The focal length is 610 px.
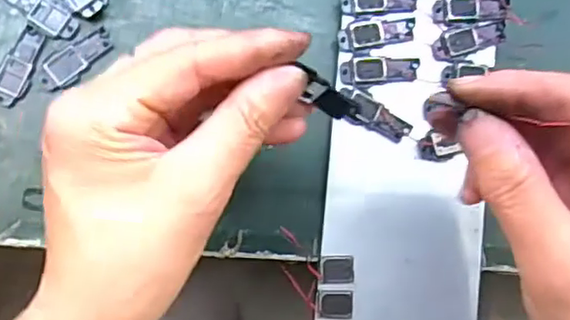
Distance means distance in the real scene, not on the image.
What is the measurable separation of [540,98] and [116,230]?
0.145 meters

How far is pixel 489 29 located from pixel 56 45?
21.7 cm

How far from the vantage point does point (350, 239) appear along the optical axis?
0.981ft

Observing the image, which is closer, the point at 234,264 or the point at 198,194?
the point at 198,194

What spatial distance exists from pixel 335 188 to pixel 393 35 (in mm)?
83

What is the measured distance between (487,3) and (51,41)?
219 millimetres

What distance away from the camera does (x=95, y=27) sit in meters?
0.302

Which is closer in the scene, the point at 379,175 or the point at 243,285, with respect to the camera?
the point at 379,175

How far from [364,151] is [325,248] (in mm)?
52

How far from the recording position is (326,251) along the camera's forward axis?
0.299m

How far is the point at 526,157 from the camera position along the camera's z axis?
20.5cm

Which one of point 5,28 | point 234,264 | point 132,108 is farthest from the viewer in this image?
point 234,264

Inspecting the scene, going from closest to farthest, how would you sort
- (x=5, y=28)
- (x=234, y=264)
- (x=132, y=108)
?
(x=132, y=108) < (x=5, y=28) < (x=234, y=264)

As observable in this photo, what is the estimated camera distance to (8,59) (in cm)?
29.5

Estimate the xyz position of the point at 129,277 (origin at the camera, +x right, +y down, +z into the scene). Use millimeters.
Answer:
(-51, 39, 201)

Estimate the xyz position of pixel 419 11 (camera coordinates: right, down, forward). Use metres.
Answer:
(0.069, -0.076, 0.311)

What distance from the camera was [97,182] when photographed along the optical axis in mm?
199

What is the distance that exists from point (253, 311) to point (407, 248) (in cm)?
16.0

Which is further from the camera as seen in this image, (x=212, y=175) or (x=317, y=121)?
(x=317, y=121)

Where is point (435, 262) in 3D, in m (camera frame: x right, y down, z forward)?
(0.074, 0.051, 0.299)

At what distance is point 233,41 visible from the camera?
0.212 meters

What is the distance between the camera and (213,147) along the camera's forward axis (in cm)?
21.2

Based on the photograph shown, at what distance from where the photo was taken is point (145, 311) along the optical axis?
0.207m
